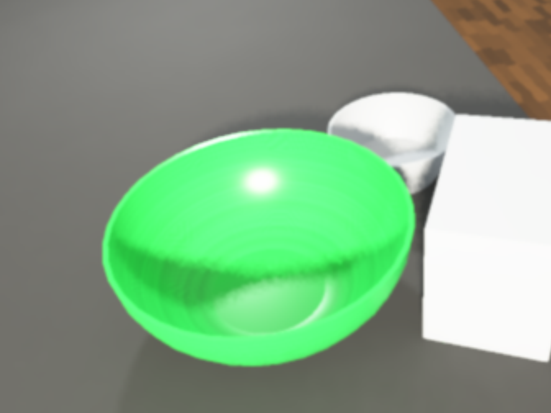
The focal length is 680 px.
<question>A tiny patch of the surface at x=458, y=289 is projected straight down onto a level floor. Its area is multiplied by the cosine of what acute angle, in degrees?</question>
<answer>90°.</answer>
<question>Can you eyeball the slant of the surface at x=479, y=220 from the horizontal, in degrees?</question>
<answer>0°.</answer>
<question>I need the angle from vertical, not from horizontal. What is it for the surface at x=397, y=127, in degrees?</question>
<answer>25°.</answer>
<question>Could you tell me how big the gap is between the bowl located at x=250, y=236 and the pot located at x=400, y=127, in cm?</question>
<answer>2.0 cm.</answer>
